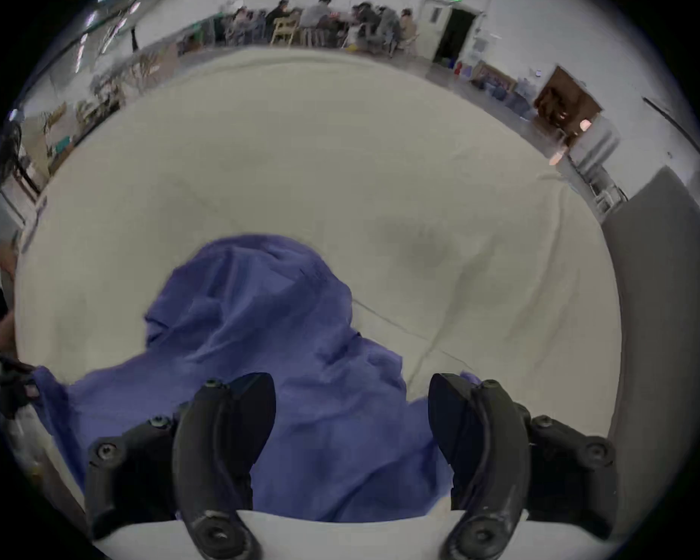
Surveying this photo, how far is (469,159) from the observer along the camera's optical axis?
0.42 metres

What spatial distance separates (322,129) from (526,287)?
63.0cm

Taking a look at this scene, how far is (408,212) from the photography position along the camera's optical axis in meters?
0.42

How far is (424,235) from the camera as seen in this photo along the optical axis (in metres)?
0.42

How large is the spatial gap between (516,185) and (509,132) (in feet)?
0.82

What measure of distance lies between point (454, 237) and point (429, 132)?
0.27 m

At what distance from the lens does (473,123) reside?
439 millimetres

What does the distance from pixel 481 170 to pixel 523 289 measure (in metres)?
0.31

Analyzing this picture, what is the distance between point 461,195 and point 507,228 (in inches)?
5.69

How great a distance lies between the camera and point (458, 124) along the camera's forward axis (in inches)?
16.97

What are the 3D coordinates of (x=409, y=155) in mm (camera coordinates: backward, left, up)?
(-417, -133, 279)

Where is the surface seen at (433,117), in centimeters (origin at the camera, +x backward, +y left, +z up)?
(-42.8, -21.8, 42.6)

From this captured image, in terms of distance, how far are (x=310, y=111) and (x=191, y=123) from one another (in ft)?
1.33

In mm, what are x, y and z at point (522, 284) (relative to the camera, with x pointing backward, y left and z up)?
(-421, -431, -12)

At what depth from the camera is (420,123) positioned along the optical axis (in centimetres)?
42.2

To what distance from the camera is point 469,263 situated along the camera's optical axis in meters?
0.41

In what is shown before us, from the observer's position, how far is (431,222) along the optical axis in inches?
16.38

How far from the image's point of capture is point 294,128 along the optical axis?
1.373ft
